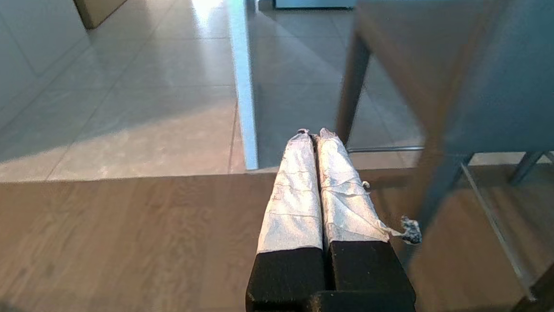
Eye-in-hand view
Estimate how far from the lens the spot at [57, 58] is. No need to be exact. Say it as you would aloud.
fifty-nine inches
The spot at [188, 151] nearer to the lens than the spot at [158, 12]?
yes
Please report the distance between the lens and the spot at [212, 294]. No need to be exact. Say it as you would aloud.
thirty inches
